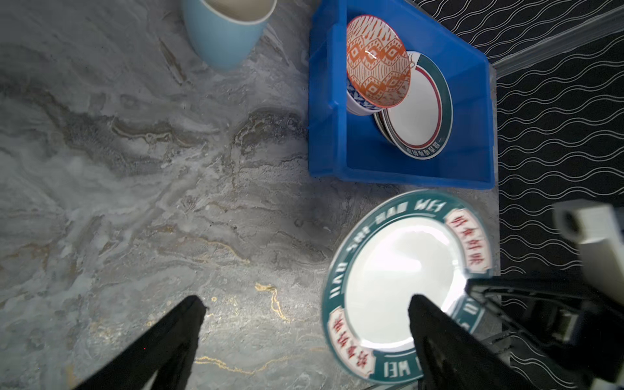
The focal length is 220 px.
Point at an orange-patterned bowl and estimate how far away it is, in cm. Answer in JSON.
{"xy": [378, 61], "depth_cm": 33.5}
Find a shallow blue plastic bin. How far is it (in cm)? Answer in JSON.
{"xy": [336, 138], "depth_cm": 24.2}
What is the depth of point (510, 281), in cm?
21.5
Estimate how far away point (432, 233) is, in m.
0.216
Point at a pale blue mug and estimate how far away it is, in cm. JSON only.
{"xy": [226, 25], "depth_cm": 19.1}
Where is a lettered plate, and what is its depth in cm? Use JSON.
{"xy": [417, 247], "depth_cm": 21.6}
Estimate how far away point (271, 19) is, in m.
0.318
